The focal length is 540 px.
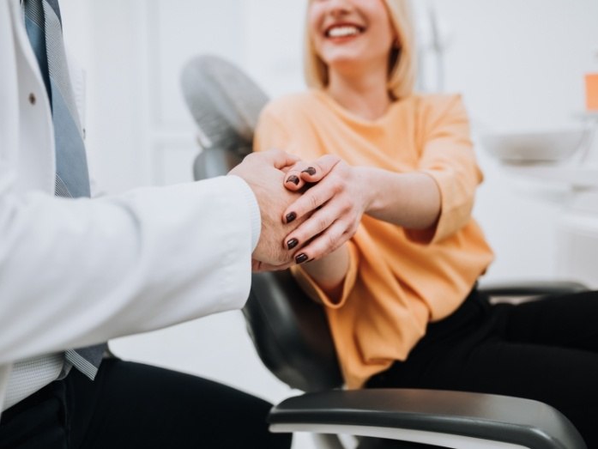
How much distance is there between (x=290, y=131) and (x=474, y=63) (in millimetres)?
1682

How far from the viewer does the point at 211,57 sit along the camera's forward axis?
105cm

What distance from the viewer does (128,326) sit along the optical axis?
0.46 meters

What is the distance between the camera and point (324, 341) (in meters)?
0.85

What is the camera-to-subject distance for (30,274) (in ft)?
1.32

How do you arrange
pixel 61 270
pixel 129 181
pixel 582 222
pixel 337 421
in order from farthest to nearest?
1. pixel 129 181
2. pixel 582 222
3. pixel 337 421
4. pixel 61 270

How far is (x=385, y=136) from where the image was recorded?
102cm

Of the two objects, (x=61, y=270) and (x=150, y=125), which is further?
(x=150, y=125)

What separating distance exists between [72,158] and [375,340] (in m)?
0.51

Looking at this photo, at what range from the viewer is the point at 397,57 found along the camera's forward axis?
113 cm

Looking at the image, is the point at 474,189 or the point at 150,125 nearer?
the point at 474,189

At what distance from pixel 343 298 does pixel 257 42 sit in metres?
2.45

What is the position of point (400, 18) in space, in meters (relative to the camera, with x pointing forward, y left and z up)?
(1.07, -0.20, 0.41)

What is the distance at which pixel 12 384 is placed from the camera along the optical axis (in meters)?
0.52

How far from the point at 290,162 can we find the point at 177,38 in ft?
11.4

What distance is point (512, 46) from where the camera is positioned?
2.24 meters

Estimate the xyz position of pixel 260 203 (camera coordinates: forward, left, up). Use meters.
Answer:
(0.57, 0.04, 0.02)

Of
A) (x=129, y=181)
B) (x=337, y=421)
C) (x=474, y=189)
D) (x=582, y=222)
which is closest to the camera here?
(x=337, y=421)

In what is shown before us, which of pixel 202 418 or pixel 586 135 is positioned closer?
pixel 202 418

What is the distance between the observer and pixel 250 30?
2.98m

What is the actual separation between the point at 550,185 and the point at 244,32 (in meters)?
2.38

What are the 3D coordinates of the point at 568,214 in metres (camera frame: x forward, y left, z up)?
(1.21, -0.61, 0.02)

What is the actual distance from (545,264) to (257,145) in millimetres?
1804
